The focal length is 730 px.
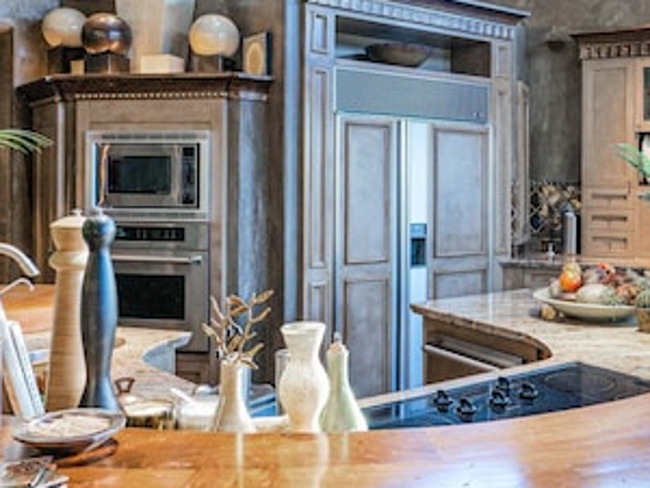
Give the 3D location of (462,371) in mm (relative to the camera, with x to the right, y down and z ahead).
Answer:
(629, 576, 3321)

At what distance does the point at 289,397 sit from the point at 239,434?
107mm

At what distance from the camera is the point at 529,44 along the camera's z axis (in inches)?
252

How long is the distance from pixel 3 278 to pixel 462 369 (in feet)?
14.8

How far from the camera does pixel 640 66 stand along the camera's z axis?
18.3 ft

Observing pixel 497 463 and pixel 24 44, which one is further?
pixel 24 44

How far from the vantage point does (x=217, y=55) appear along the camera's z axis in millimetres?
5352

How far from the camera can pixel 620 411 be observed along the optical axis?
4.54 ft

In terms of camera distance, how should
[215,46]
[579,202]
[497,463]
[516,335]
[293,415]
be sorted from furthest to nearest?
[579,202] → [215,46] → [516,335] → [293,415] → [497,463]

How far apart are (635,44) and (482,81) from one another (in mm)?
1311

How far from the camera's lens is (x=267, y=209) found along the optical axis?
5358 mm

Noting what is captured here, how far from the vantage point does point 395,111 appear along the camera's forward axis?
5.45 metres

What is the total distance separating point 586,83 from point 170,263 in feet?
11.9

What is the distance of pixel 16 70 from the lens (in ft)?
19.6

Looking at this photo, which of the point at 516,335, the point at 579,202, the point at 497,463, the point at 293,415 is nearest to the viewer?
the point at 497,463

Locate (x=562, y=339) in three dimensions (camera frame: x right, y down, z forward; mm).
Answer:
(923, 374, 2780)

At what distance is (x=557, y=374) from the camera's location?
240 centimetres

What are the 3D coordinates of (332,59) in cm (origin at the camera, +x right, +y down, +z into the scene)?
(6, -130, 517)

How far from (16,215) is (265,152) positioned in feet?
6.95

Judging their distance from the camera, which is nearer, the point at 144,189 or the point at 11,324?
the point at 11,324

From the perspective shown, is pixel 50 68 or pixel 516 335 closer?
pixel 516 335

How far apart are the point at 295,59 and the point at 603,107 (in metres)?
2.65

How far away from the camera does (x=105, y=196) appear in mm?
5573
